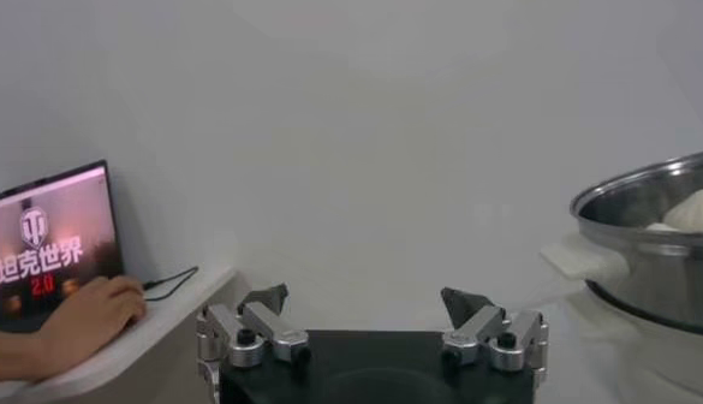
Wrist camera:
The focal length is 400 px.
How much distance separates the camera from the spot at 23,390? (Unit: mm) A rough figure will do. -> 398mm.
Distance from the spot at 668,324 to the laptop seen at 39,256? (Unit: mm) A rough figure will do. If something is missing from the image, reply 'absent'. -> 908mm.
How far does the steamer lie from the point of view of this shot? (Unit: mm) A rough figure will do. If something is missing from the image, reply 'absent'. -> 276mm.
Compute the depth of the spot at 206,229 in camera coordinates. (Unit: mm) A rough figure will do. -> 720mm.
